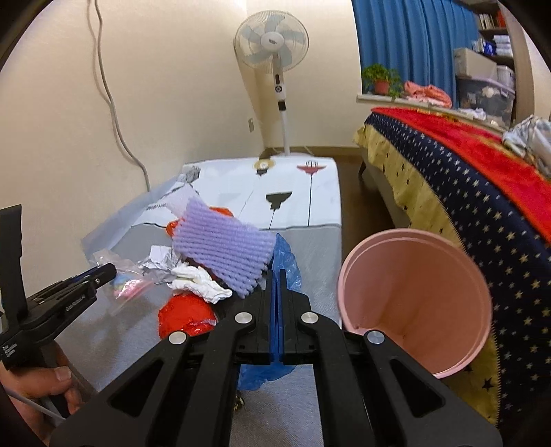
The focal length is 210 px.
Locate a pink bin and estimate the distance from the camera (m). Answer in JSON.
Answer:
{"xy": [413, 296], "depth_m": 0.344}

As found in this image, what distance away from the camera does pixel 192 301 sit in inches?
8.76

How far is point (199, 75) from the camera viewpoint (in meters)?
0.656

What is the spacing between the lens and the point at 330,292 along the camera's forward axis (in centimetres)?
23.7

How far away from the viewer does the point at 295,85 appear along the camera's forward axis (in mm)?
1273

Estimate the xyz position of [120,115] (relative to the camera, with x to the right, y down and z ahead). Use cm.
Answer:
(-37.2, -26.6, 35.4)

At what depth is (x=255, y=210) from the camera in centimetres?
41.3

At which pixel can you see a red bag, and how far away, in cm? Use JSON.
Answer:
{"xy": [184, 316], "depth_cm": 20.4}

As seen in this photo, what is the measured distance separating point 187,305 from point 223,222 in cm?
11.3

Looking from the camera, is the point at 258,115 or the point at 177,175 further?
the point at 258,115

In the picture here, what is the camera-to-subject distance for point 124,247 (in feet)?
1.196

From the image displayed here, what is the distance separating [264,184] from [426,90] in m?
1.687

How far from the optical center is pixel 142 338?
8.04 inches

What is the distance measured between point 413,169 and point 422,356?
0.450m

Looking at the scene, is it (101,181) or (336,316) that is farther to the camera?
(101,181)

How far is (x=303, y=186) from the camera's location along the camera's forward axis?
0.459m

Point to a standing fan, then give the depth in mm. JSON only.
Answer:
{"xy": [272, 45], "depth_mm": 863}

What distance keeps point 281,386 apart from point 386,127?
83.9 centimetres

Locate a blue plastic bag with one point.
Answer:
(288,256)

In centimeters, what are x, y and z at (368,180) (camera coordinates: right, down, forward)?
(59.4, -29.2, 123.1)
